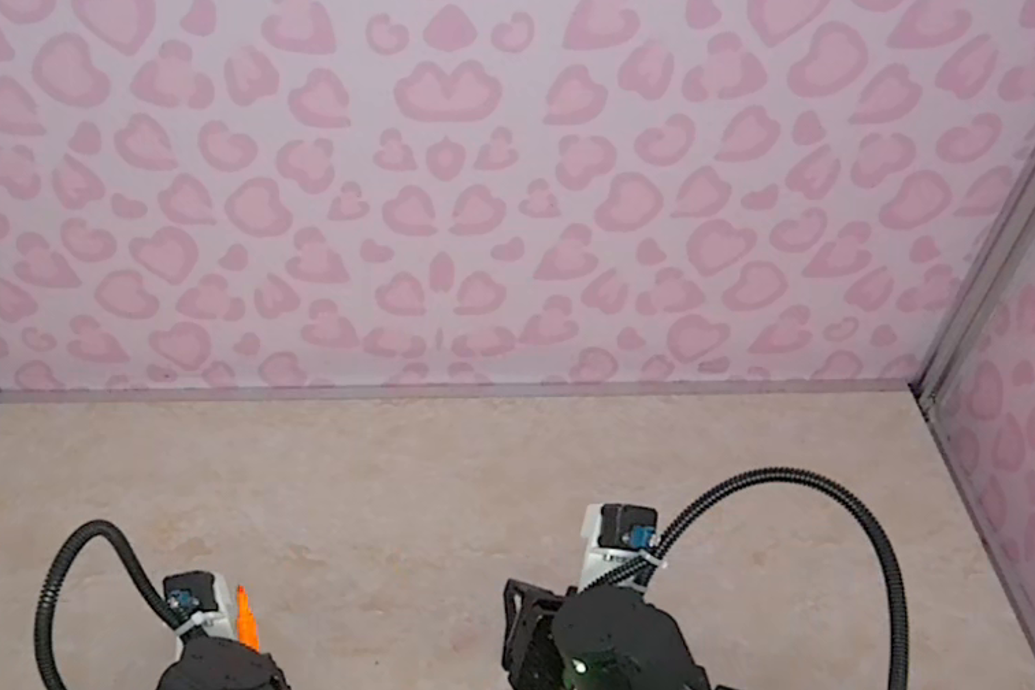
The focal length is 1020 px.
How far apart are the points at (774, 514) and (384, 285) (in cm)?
49.7
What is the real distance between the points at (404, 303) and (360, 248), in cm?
8.6
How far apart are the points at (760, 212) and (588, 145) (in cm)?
20.9
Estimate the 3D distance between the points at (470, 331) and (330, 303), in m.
0.170
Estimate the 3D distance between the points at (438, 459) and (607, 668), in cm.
61.3
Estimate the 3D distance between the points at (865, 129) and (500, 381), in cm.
47.3
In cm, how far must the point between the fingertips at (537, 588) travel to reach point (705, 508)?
17.7
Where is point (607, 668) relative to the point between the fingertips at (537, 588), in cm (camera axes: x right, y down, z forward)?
0.8, 2.3, -22.2
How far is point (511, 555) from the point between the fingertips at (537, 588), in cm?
28.8
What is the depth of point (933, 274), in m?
1.147
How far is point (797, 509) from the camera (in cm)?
112.1
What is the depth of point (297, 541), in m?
1.102
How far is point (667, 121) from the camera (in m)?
1.007
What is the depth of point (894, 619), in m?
0.605
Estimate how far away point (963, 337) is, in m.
1.197
